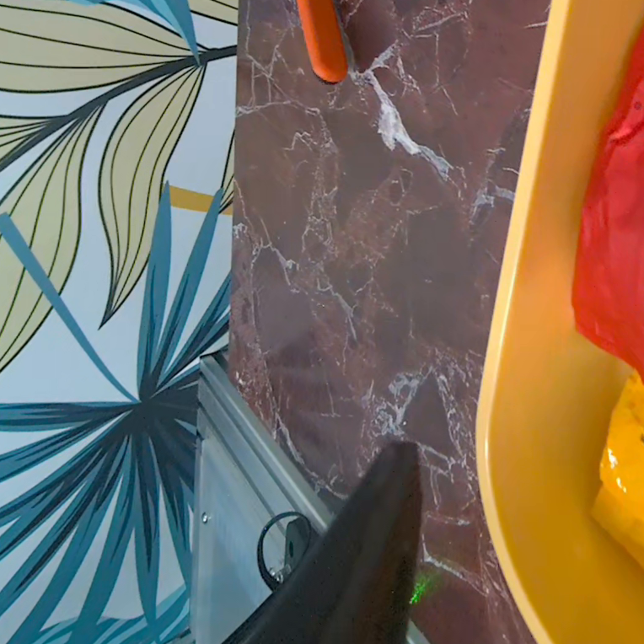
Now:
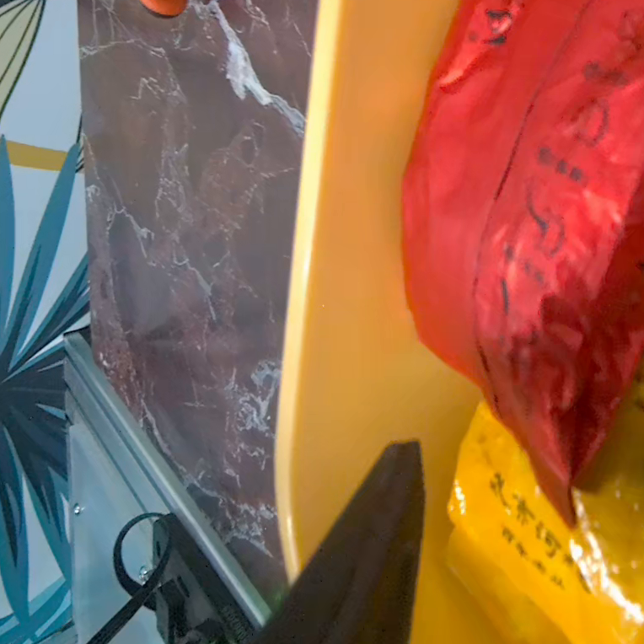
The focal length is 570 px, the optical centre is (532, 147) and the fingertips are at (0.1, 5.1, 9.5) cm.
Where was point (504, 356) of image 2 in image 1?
out of view
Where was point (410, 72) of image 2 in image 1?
[587, 130]
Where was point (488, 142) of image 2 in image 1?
out of view
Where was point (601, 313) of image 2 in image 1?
out of view
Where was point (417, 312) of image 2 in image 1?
[585, 307]
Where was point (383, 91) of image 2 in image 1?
[570, 144]
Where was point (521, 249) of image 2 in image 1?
out of view
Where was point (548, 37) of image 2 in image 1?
out of view
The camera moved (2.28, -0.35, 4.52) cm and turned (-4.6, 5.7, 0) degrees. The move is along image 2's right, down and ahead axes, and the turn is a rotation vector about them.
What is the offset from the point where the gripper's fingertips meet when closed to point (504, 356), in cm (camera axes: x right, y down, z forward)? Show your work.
In image 1: out of view, so can't triangulate
Estimated depth ≈ 9.0 cm
Right of the camera ≈ -0.4 cm
Down from the camera ≈ 3.1 cm
Offset = (right, down, depth) - fingertips = (-0.4, 3.1, 9.0) - (0.1, 5.1, 9.5) = (-0.5, -2.0, -0.5) cm
Between the fingers? no
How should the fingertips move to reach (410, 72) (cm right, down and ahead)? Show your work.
In image 1: (587, 130)
Lens distortion: small
With the camera's turn undone = (587, 130) rotated by (4.6, -5.7, 0) degrees = (530, 84)
Disparity in x = 530 - 410 = 120 px
Pixels from centre = 530 - 532 = -2 px
Depth = (focal length * move right - pixels from centre * move ahead) / disparity = (570 * 2.28 - (-2) * 4.52) / 120 = (1299.6 - (-9.04)) / 120 = 1308.64 / 120 = 10.9 cm
Right of the camera = (x - centre x) * depth / focal length = (410 - 532) * 10.9 / 570 = -2.3 cm
Down from the camera = (y - centre y) * depth / focal length = (72 - 147) * 10.9 / 570 = -1.4 cm
Offset = (right, down, depth) - fingertips = (-2.3, -1.4, 10.9) - (0.1, 5.1, 9.5) = (-2.4, -6.5, 1.4) cm
Between the fingers? no
